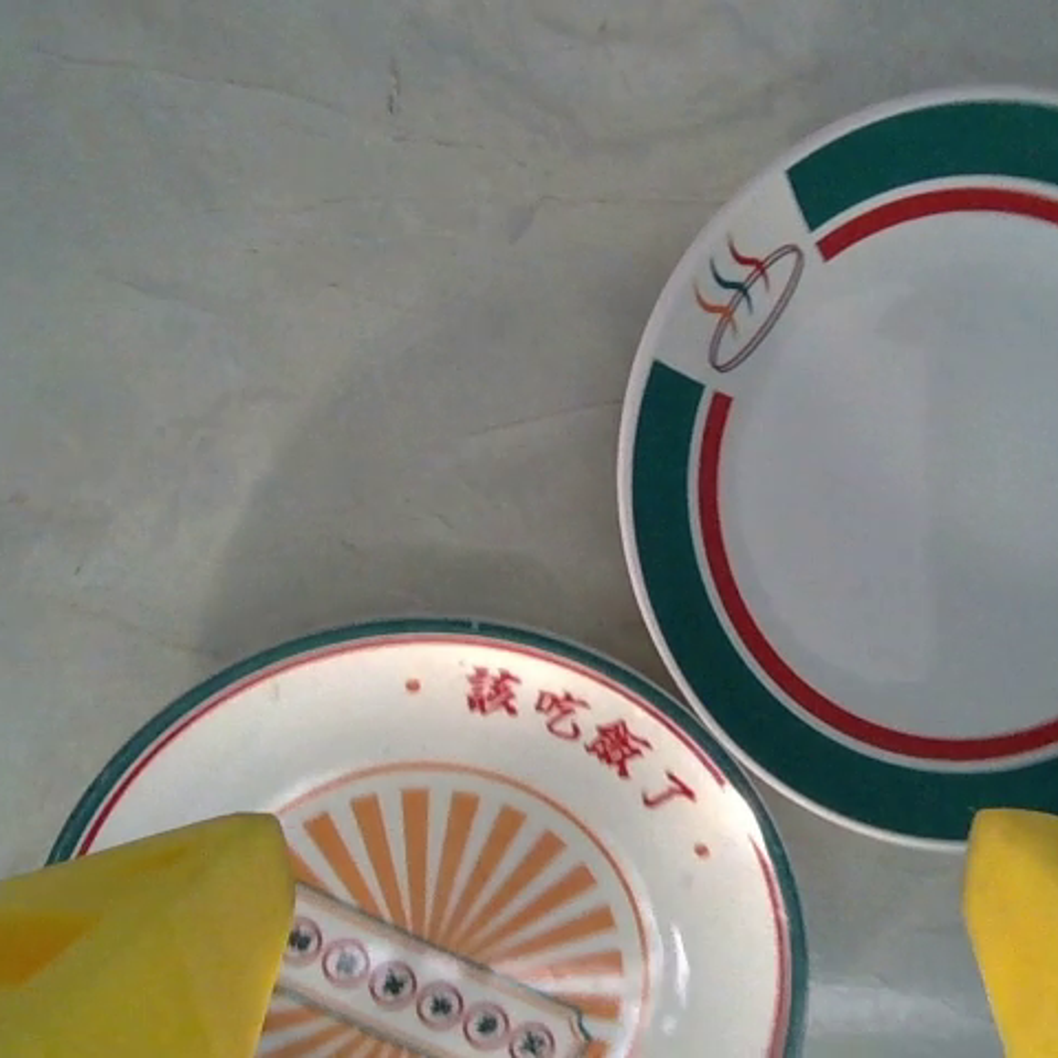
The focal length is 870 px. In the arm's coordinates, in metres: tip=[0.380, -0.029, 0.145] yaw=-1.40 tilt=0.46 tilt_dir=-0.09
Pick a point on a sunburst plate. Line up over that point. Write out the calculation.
Sunburst plate: pixel (479, 838)
Going straight down, the gripper lands at: (566, 678)
Error right in the image: about -0.020 m
Error up in the image: about -0.042 m
Image right, in the arm's axes = (cos(yaw), sin(yaw)) = (cos(-1.40), sin(-1.40)) = (0.170, -0.985)
Image up, in the arm's axes = (-sin(yaw), cos(yaw)) = (0.985, 0.170)
Move = error right * image right + error up * image up = -0.020 * (0.170, -0.985) + (-0.042) * (0.985, 0.170) = (-0.045, 0.013) m
Goal = tip + move = (0.380, -0.029) + (-0.045, 0.013) = (0.335, -0.016) m
Distance to move = sqrt((-0.045)^2 + 0.013^2) = 0.047 m
Already lined up (within 0.02 m)? 0.047 >= 0.02, so no
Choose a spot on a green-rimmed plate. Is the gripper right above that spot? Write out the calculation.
Green-rimmed plate: pixel (975, 463)
Going straight down, the gripper lands at: (566, 678)
Error right in the image: about 0.107 m
Error up in the image: about 0.050 m
Image right, in the arm's axes = (cos(yaw), sin(yaw)) = (cos(-1.40), sin(-1.40)) = (0.170, -0.985)
Image up, in the arm's axes = (-sin(yaw), cos(yaw)) = (0.985, 0.170)
Move = error right * image right + error up * image up = 0.107 * (0.170, -0.985) + 0.050 * (0.985, 0.170) = (0.067, -0.097) m
Goal = tip + move = (0.380, -0.029) + (0.067, -0.097) = (0.447, -0.126) m
Distance to move = sqrt(0.067^2 + (-0.097)^2) = 0.118 m
Lined up (within 0.02 m)? 0.118 >= 0.02, so no
